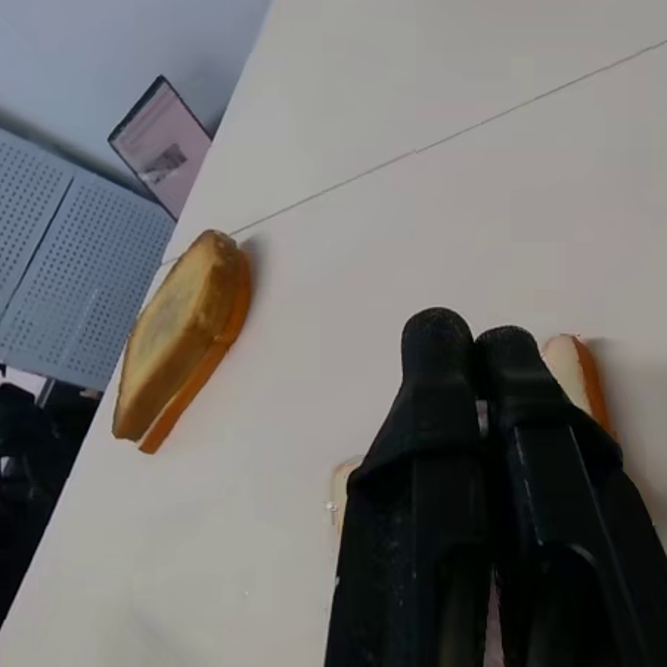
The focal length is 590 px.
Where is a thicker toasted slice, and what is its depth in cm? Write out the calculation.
Location: (191, 320)
Opposite edges: (114, 435), (239, 250)
Size in the image = √((239 − 114)² + (435 − 250)²) = 223 px
Actual size ≈ 14.8 cm
Distance = focal length × actual size / size in the image = 590 × 14.8 / 223 = 39.2 cm
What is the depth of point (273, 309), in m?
0.34
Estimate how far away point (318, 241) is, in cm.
33.8
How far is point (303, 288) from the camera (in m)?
0.33
